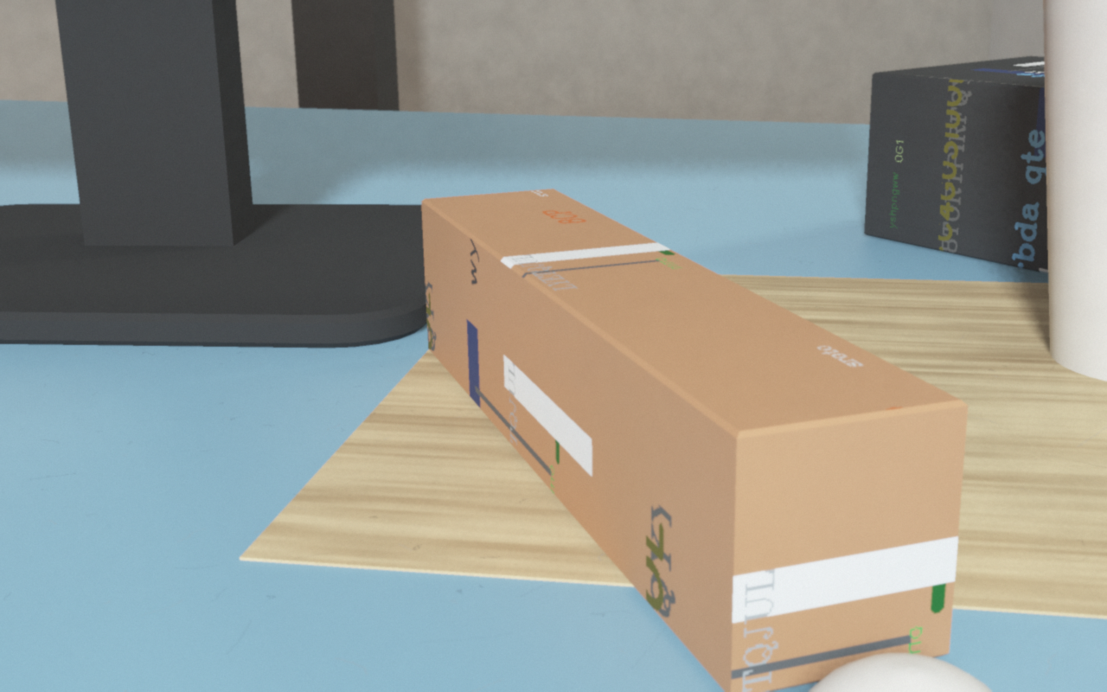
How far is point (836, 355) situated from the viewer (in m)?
0.230

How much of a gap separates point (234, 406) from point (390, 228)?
17.1 centimetres

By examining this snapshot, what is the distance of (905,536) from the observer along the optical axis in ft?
0.688

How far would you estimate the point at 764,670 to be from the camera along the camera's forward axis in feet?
0.682

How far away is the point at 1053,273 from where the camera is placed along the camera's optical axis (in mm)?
361

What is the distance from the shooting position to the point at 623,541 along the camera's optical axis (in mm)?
246

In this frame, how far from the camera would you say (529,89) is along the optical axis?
3.388 meters

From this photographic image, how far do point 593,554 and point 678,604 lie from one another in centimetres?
3.7

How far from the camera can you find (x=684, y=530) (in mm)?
218

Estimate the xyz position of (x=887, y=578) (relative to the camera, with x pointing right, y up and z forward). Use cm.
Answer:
(5.2, -3.6, 21.1)

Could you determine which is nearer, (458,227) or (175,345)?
(458,227)

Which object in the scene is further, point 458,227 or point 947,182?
point 947,182

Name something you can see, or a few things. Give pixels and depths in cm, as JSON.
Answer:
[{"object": "box", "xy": [705, 437], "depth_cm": 20.6}]

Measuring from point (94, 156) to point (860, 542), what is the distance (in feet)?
1.158

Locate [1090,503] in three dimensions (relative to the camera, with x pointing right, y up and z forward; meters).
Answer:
(0.110, -0.032, 0.277)

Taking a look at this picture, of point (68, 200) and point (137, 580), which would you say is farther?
point (68, 200)

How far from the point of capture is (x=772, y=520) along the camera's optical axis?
201mm

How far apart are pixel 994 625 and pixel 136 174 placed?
0.348 m
